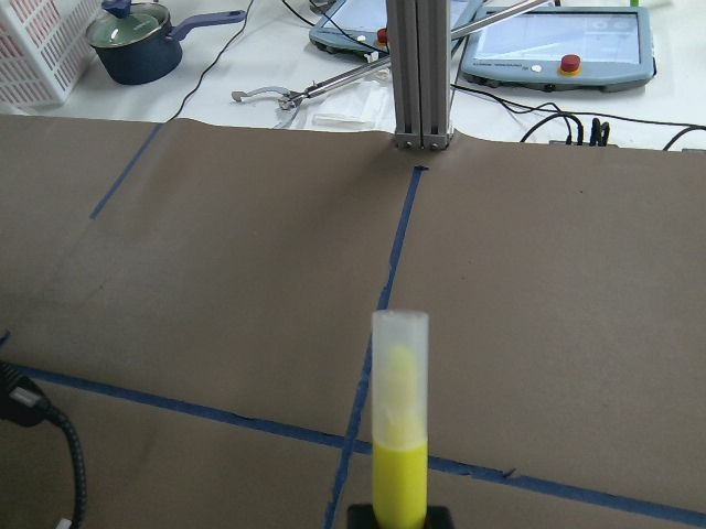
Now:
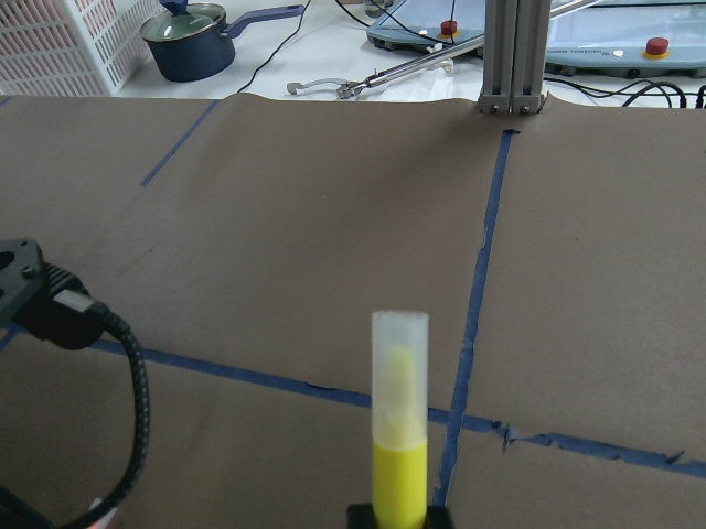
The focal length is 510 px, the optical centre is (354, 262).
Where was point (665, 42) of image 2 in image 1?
[577, 60]
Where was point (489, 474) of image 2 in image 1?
[369, 488]
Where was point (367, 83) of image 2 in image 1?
[307, 94]
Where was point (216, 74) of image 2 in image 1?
[164, 76]
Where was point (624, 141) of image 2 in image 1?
[516, 180]
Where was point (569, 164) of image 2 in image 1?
[467, 203]
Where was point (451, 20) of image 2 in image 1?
[386, 28]
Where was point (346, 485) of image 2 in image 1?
[261, 500]
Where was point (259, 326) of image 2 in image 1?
[195, 361]
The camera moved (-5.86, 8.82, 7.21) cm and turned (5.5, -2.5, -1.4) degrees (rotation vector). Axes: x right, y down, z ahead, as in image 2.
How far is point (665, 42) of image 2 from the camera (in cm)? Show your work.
Same point in image 1: (577, 60)
Lens distortion: small
With the camera's turn undone = (577, 60) rotated by (-5.5, 2.5, 1.4) degrees = (601, 117)
Shift in y = 117 - 42 = 75 px
Pixels from centre = 117 - 262 = -145 px
Depth = (focal length * move down - pixels from centre * move ahead) / shift = (510 * 8.82 - (-145) * 7.21) / 75 = (4498.2 - (-1045.45)) / 75 = 5543.65 / 75 = 73.9 cm
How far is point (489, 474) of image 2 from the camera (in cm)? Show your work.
Same point in image 1: (369, 488)
Lens distortion: small
With the camera's turn undone = (369, 488) rotated by (-5.5, 2.5, 1.4) degrees = (386, 551)
Shift in x = 386 - 489 = -103 px
Pixels from centre = 386 - 354 = 32 px
Depth = (focal length * move right - pixels from centre * move ahead) / shift = (510 * (-5.86) - 32 * 7.21) / (-103) = (-2988.6 - 230.72) / (-103) = -3219.32 / (-103) = 31.3 cm
